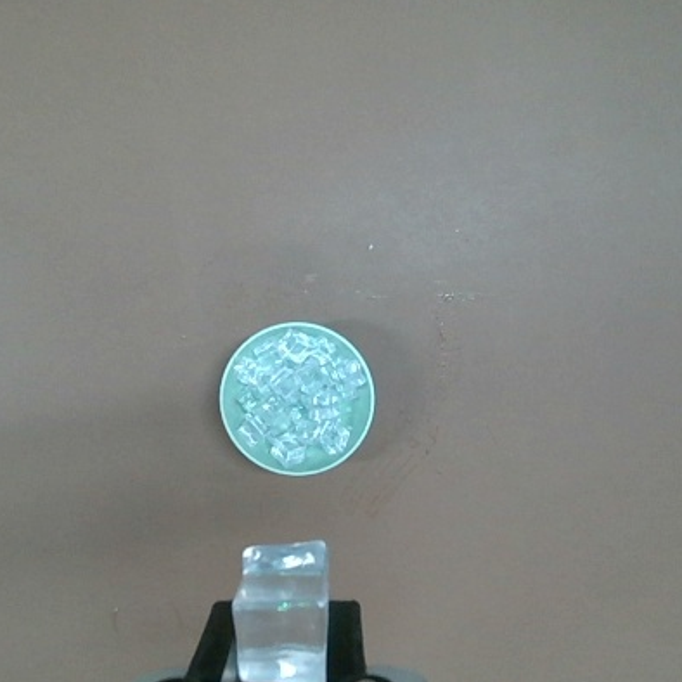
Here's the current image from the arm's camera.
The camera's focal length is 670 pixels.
I'm curious, which is larger in real life, the dish at x=298, y=402 or the single ice cube at x=284, y=606?

The dish

The single ice cube at x=284, y=606 won't move. To reach it, does the dish at x=298, y=402 go up or down in the image?

Down

The single ice cube at x=284, y=606 is where the dish at x=298, y=402 needs to go. Does it have to move closer to the camera or farther from the camera?

Closer

